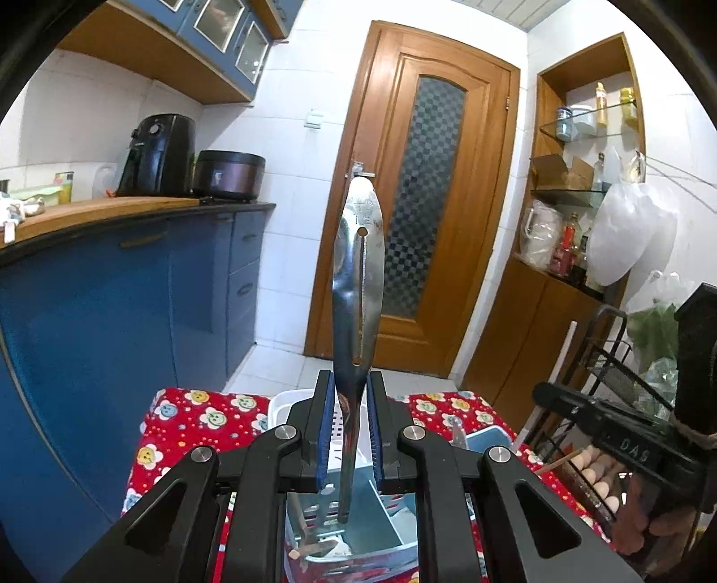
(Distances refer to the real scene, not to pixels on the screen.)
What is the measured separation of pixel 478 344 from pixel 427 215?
721mm

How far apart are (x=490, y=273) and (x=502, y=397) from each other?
2.196ft

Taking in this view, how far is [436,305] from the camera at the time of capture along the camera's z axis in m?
1.435

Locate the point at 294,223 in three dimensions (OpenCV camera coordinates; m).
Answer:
(-0.290, -0.417, 1.310)

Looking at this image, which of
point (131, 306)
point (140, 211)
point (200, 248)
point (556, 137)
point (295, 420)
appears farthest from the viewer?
point (556, 137)

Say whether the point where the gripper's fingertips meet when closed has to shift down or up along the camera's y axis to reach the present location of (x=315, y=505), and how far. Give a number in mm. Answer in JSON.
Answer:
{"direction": "down", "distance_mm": 110}

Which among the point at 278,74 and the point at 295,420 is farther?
the point at 278,74

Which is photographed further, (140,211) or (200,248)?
(200,248)

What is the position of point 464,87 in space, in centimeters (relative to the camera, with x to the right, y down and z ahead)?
(57.7, -113.6, 100.9)

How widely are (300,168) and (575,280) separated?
1313mm

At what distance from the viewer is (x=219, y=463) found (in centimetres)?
6.7

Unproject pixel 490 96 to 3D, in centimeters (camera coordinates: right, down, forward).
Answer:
(73.4, -112.0, 101.6)

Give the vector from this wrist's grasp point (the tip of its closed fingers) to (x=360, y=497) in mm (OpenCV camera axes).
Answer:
(6, 110, 46)

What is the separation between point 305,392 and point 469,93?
1.549m

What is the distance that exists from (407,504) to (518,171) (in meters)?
1.558

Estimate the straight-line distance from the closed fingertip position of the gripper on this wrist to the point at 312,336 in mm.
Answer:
1389

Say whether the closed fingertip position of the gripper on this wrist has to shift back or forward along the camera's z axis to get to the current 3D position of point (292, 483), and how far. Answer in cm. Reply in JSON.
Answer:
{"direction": "back", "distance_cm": 6.4}

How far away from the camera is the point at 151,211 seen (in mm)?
430

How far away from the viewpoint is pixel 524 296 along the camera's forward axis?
1038 mm

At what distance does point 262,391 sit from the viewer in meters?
1.200

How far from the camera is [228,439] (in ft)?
0.995

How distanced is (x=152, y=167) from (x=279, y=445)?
90.5 cm

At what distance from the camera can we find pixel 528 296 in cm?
100.5

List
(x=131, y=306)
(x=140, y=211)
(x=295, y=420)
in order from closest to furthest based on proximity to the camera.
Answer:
(x=295, y=420)
(x=140, y=211)
(x=131, y=306)

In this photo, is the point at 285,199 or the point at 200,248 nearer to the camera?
the point at 200,248

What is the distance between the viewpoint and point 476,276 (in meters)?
1.377

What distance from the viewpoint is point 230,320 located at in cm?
109.3
